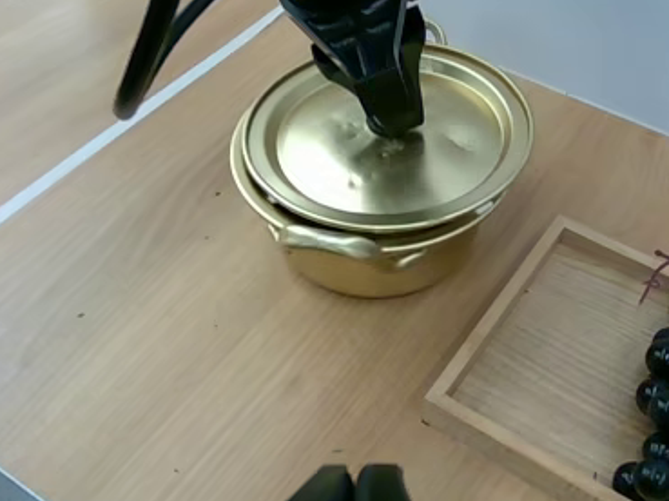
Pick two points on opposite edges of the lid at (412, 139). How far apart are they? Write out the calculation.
True size ≈ 16.7 cm
Edges: (245, 165), (532, 121)
Size in the image = √((532 - 245)² + (165 - 121)²) = 290 px
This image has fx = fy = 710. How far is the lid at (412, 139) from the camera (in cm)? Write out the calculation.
Distance = focal length · true size / size in the image = 710 · 16.7 / 290 = 40.9 cm
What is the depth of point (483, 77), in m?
0.437
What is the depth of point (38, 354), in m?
0.397
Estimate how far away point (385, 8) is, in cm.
30.4
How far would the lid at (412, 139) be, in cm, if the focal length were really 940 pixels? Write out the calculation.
Distance = focal length · true size / size in the image = 940 · 16.7 / 290 = 54.1 cm
